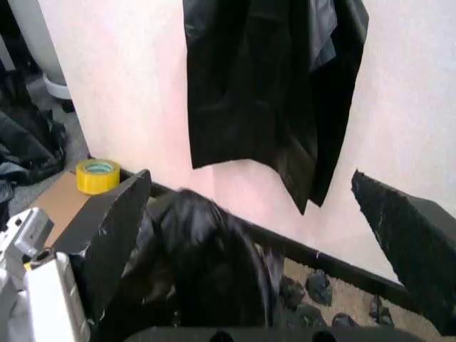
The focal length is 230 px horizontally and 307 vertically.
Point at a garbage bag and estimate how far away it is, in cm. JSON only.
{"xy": [260, 108], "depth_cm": 44.8}
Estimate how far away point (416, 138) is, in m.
0.373
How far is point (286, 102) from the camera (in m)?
0.401
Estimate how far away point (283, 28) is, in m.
0.357
